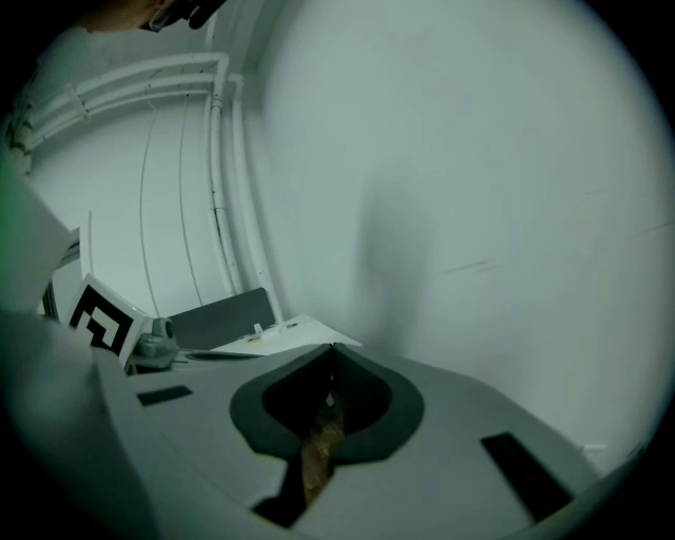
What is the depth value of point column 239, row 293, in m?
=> About 0.815 m.
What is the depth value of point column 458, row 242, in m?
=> About 0.302 m.
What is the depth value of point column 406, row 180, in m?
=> About 0.358 m.
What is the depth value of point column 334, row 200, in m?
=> About 0.603 m.
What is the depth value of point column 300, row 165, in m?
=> About 0.730 m.
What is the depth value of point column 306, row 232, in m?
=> About 0.861 m.
